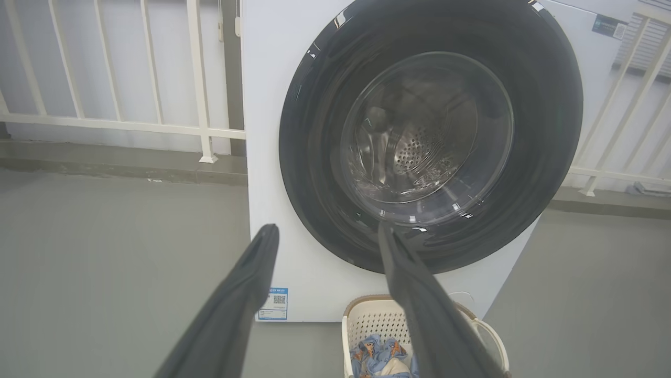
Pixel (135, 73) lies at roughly 0.963 meters from the camera.
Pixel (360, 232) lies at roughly 0.457 meters from the camera.
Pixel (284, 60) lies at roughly 0.346 meters from the camera.
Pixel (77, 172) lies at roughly 1.054 meters from the camera.
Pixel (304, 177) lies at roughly 0.398 meters from the camera.
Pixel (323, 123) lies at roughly 0.380 meters from the camera.
